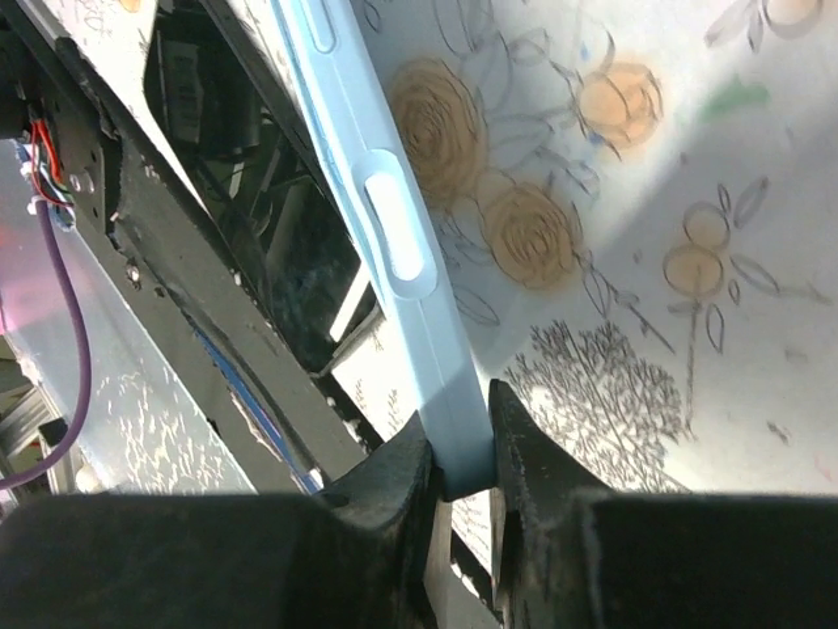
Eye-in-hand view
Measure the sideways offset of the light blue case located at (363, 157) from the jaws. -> 1.9 centimetres to the left, roughly.
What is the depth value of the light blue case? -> It's 10.0 centimetres away.
